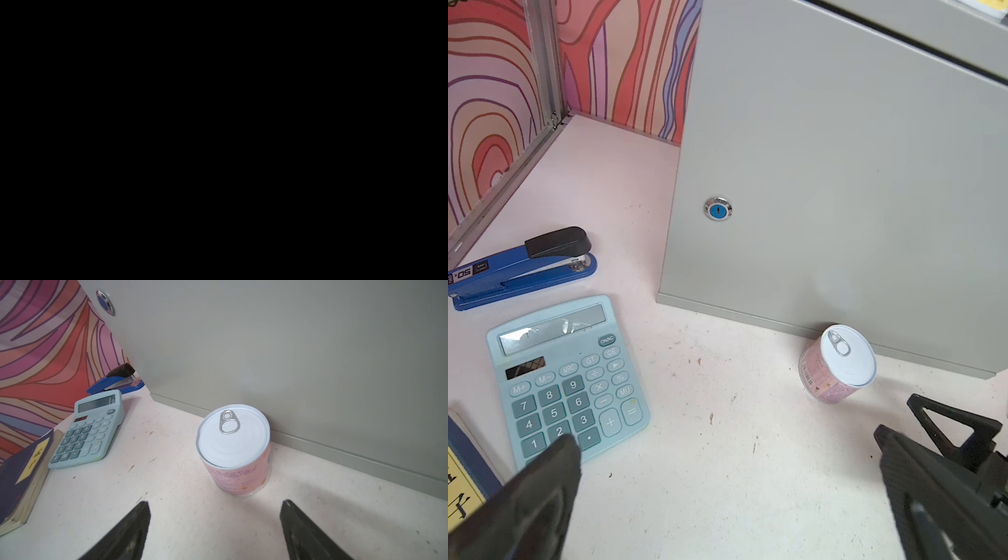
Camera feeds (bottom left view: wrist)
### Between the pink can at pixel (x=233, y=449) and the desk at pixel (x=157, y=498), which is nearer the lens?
pink can

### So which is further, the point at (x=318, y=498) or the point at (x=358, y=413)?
point at (x=318, y=498)

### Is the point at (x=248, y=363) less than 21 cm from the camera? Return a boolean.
True

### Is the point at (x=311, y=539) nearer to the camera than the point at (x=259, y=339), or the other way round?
point at (x=311, y=539)

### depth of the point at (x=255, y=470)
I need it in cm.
14.3

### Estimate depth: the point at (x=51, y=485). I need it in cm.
26.7

